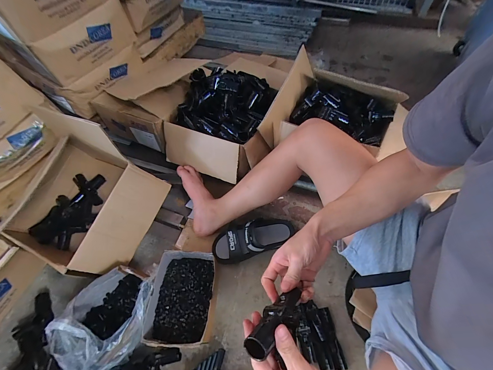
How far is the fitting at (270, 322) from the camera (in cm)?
32.3
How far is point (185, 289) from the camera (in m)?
0.55
